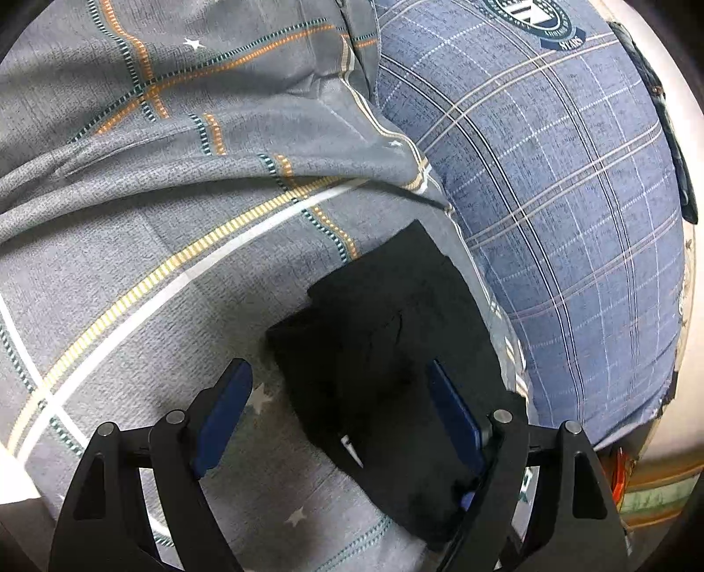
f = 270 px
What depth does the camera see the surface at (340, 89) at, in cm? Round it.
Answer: Approx. 24 cm
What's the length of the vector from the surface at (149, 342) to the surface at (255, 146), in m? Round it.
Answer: Approx. 0.13 m
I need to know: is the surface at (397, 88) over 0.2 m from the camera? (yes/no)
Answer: Yes
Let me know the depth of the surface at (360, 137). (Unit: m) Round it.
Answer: Approx. 0.23 m
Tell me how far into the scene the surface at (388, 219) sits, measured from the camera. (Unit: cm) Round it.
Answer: Approx. 24 cm
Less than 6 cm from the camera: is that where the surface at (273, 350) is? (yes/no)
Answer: No
